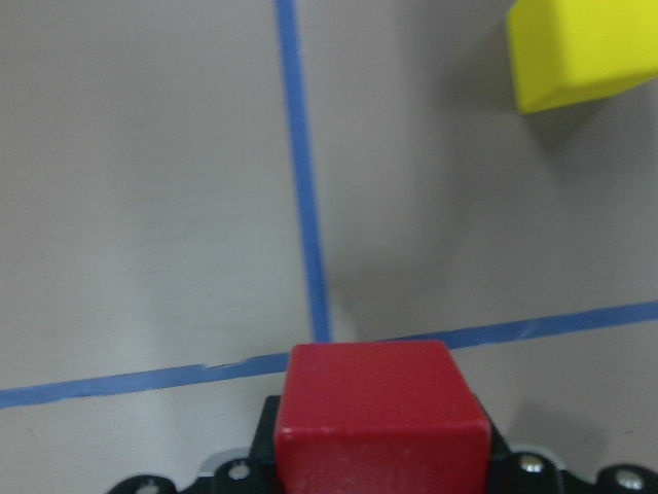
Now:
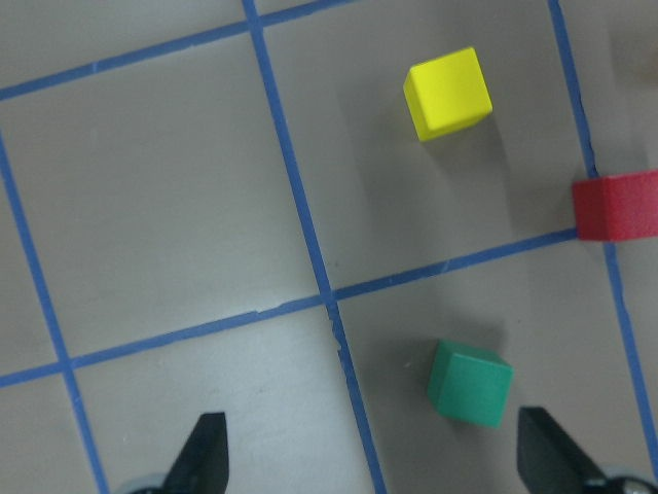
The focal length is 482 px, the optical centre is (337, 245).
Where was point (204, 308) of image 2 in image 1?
[115, 350]
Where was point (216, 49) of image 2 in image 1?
out of view
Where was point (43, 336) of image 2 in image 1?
out of view
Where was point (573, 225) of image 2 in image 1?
out of view
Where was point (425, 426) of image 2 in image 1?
out of view
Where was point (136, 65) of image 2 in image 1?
out of view
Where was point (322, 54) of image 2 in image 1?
out of view
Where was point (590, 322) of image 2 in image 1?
out of view
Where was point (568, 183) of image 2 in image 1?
out of view
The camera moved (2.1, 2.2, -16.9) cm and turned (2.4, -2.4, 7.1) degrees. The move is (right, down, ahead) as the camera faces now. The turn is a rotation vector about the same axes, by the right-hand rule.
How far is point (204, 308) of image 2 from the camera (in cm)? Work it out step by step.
Same point in image 1: (115, 350)
Lens distortion: small
Corrected for the turn = (115, 350) rotated by (-2.4, 2.4, -7.1) degrees = (152, 395)
Disparity in y = 395 - 308 = 87 px
Pixels from centre = 395 - 245 = 150 px
Depth = (focal length · move down - pixels from centre · move ahead) / disparity = (482 · 2.2 - 150 · (-16.9)) / 87 = (1060.4 - (-2535)) / 87 = 3595.4 / 87 = 41.3 cm
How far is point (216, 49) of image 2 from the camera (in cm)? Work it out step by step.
Same point in image 1: out of view, so can't triangulate
Depth by eye ≈ 39.0 cm
